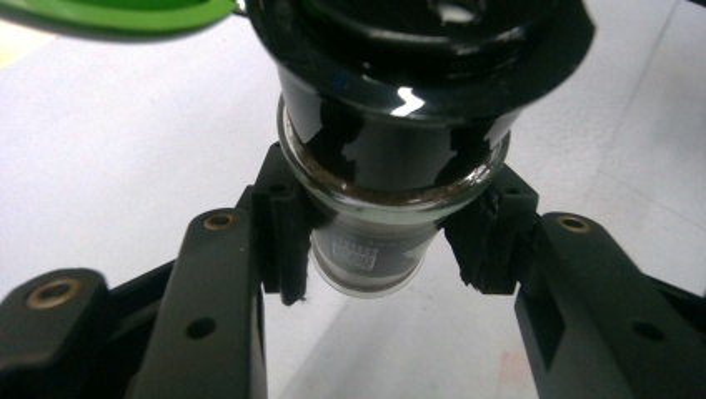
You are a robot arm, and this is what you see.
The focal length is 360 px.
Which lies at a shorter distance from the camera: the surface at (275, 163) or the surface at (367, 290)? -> The surface at (275, 163)
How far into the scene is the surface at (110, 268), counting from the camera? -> Approx. 20.2 cm
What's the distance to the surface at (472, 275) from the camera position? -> Approx. 9.6 cm
